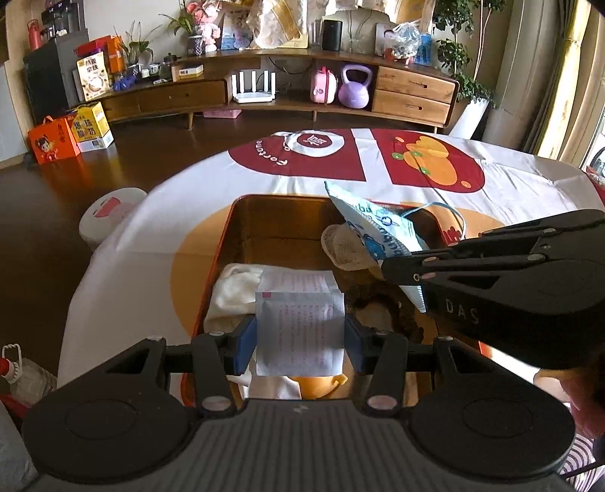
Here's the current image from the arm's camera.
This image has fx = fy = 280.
| pixel of the red-rimmed tin tray | (264, 211) |
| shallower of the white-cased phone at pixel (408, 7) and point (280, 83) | not in frame |
| crumpled white cloth position in the image | (235, 291) |
| d(the flat white sachet at pixel (300, 326), point (434, 262)) | 0.077 metres |
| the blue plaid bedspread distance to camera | not in the image |
| point (277, 108) → point (277, 260) length | 1.510 metres |
